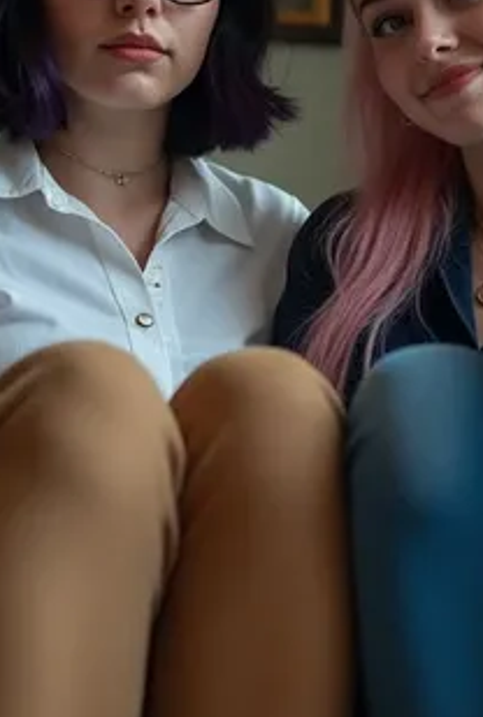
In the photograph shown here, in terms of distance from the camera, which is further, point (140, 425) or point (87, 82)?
point (87, 82)

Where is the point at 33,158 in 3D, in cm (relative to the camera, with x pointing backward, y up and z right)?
(-151, 16, -17)

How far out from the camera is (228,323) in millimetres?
1513

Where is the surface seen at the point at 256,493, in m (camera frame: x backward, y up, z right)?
(-0.94, -0.07, 0.01)

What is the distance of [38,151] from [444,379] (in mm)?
661

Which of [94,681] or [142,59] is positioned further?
[142,59]

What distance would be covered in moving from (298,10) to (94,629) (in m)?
1.99

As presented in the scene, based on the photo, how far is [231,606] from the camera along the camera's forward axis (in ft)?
3.01

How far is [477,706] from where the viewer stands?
88cm

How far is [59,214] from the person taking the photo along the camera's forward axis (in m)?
1.49

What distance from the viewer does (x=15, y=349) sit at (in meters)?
1.41

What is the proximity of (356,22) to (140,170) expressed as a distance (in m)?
0.22

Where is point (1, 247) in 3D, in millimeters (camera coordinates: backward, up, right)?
(-1466, 87, -190)

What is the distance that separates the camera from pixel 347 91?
62.7 inches

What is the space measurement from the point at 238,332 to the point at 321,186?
131 centimetres

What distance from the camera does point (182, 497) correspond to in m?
0.97

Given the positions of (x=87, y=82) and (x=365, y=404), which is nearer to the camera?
(x=365, y=404)

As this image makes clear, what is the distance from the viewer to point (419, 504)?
0.91 meters

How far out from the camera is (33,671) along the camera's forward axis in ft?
2.76

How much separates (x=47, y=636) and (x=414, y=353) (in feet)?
0.90

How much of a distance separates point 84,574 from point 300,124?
1.98 metres
